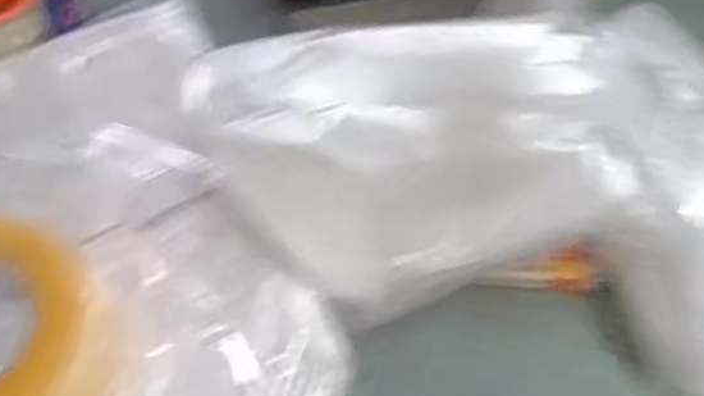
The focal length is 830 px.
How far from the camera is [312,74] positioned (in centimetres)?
46.3

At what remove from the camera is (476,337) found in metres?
0.478

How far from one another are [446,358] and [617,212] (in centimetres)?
14.6

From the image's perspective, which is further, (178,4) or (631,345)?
(178,4)

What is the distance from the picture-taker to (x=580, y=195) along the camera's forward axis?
384 mm

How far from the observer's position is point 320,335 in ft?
1.613

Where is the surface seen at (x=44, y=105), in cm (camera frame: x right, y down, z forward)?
(-20.5, -6.2, 58.0)

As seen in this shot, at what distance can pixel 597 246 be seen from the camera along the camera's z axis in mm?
397

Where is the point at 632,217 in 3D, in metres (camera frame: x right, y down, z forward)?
(0.133, 0.009, 0.383)

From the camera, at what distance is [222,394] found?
1.583 feet

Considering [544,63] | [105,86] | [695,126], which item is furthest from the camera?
[105,86]

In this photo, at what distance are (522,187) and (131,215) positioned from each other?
0.264 m

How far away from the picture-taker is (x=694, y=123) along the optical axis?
18.87 inches

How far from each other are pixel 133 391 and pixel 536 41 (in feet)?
0.978

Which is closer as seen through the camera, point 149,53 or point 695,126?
point 695,126

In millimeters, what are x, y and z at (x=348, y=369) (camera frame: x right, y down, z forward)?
(-1, 98, 482)

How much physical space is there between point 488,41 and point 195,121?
17.0 centimetres

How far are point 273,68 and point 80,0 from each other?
215mm

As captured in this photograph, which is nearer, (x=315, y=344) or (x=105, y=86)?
(x=315, y=344)

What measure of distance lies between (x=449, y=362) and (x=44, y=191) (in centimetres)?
27.9

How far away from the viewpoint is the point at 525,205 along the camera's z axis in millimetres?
404

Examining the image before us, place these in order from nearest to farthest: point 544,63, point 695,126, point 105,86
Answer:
point 544,63 < point 695,126 < point 105,86

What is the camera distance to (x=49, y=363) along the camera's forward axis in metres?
0.483
